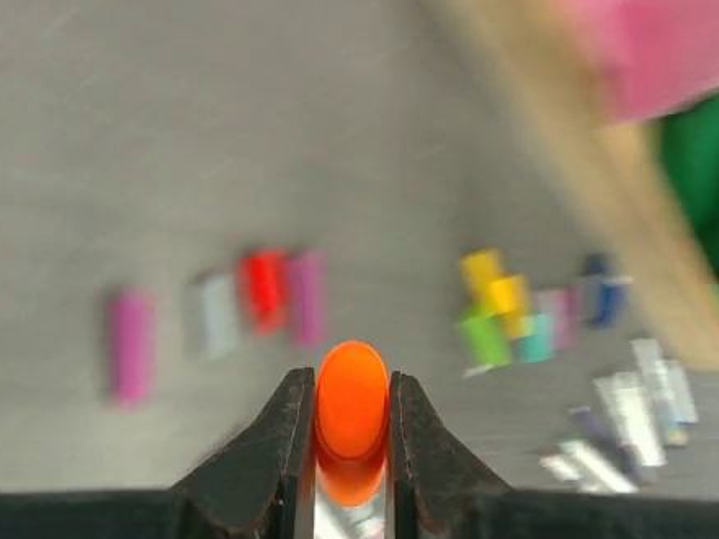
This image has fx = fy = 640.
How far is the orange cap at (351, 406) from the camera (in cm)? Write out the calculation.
Physical size ~ 3.4 cm
Opposite edges: (351, 342), (351, 505)
Size in the image = 505 - 342 = 163 px
Distance = focal length * physical size / size in the image = 640 * 3.4 / 163 = 13.3 cm
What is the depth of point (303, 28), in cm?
28.3
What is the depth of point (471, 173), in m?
0.36
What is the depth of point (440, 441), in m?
0.10
